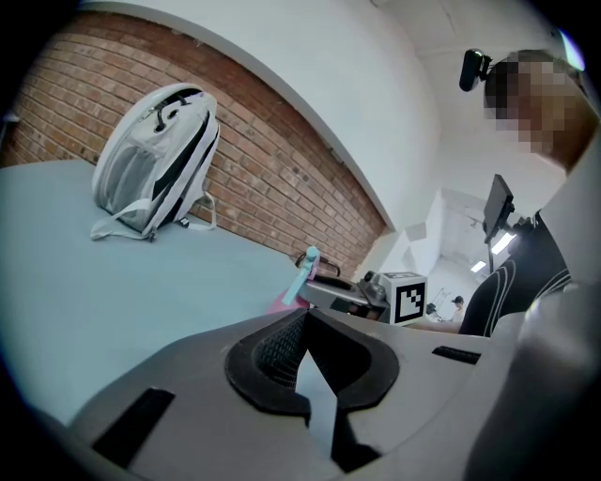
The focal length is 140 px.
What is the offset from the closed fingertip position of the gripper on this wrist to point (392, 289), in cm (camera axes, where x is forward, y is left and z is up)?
(5.0, -10.7, -1.1)

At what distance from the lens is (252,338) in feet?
0.200

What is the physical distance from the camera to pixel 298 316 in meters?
0.095

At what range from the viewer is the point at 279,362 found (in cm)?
6.7

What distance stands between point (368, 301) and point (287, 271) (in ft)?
1.671

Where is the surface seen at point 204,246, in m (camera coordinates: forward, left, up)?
(0.404, 0.320, -0.023)

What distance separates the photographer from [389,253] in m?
1.282

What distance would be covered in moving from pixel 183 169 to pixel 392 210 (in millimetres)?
1333

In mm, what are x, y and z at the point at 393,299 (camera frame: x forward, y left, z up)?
(157, -117, -77)

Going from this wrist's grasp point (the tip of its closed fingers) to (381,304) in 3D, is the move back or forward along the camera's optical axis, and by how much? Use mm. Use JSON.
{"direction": "forward", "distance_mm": 59}

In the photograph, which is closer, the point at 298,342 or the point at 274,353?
the point at 274,353

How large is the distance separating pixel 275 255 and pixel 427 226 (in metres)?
1.510

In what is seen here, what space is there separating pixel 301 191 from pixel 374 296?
69.3cm

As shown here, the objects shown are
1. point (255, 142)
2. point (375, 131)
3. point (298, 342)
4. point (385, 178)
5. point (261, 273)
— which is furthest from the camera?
point (385, 178)

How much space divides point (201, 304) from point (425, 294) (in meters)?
0.385

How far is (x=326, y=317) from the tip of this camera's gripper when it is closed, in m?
0.018

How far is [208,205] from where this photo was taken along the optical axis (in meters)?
0.558

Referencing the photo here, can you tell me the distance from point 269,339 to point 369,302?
159 mm

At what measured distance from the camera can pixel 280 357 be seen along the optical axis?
0.069 meters

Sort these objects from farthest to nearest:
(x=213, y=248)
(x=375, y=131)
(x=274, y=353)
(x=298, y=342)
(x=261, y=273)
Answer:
(x=375, y=131) → (x=261, y=273) → (x=213, y=248) → (x=298, y=342) → (x=274, y=353)

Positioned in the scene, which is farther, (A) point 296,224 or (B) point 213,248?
(A) point 296,224

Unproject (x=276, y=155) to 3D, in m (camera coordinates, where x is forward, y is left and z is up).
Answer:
(0.625, 0.130, 0.409)

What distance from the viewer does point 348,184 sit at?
36.19 inches

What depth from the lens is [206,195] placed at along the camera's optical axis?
0.529 m

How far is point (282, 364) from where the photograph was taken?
69 mm

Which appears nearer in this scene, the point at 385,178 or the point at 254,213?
the point at 254,213

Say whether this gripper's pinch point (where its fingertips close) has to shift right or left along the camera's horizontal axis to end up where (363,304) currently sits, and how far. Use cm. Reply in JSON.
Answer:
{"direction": "right", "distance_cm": 7.5}
